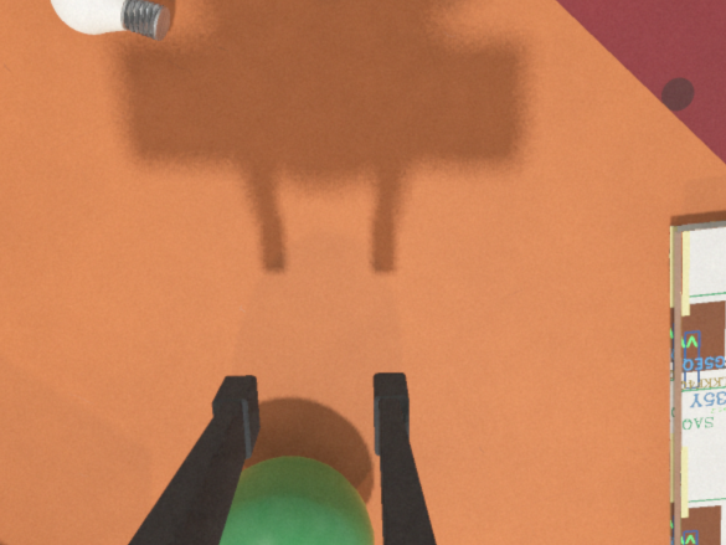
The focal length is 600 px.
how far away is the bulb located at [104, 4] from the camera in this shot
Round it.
approximately 19 centimeters
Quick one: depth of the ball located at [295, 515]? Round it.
approximately 20 centimeters
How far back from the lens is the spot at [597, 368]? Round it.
approximately 24 centimeters
